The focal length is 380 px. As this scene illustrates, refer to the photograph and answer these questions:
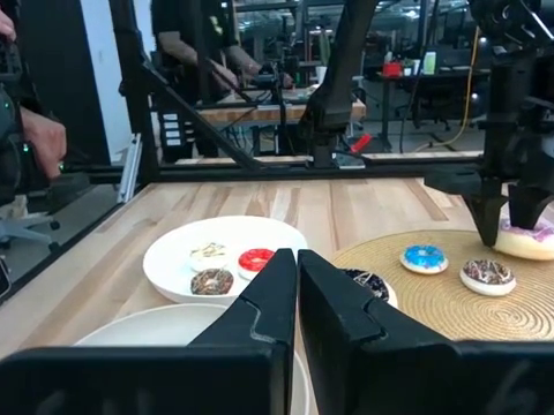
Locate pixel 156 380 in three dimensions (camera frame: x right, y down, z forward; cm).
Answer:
(-1.1, 1.5, 3.3)

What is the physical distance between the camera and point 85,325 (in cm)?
36.5

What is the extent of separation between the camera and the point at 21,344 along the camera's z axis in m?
0.342

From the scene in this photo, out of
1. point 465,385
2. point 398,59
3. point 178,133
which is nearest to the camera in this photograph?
point 465,385

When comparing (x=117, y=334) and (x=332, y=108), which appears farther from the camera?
(x=332, y=108)

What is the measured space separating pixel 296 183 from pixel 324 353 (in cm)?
67.3

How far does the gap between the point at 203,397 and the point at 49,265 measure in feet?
1.769

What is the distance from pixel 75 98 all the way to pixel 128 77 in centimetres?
280.2

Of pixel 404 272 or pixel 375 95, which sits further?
pixel 375 95

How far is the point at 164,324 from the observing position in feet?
0.991

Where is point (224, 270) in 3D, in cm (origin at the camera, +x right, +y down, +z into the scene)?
(-5.9, 7.0, 41.6)

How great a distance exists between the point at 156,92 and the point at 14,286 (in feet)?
1.509

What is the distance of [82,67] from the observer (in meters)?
3.035

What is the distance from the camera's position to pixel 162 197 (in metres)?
0.710

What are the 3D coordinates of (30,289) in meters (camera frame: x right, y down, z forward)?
(-0.288, 0.097, 0.428)

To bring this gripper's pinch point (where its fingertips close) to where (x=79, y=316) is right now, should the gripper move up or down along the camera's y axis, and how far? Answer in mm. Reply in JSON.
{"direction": "down", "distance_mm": 94}

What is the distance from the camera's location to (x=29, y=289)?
16.85 inches

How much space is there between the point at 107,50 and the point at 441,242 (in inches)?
138.15

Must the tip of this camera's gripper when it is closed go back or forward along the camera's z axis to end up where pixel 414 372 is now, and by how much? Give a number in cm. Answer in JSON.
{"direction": "back", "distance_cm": 6.7}

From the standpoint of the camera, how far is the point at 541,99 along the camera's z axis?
368mm

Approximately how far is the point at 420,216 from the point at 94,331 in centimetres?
46.1

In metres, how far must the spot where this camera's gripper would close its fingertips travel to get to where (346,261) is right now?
0.359

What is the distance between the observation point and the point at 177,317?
30.9 cm

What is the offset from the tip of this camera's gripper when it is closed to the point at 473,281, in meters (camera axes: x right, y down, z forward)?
(0.192, 0.057, 0.274)

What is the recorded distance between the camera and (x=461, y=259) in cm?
44.5

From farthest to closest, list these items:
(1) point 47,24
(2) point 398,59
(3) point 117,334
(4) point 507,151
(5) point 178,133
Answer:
(2) point 398,59, (1) point 47,24, (5) point 178,133, (4) point 507,151, (3) point 117,334

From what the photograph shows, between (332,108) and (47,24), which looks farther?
(47,24)
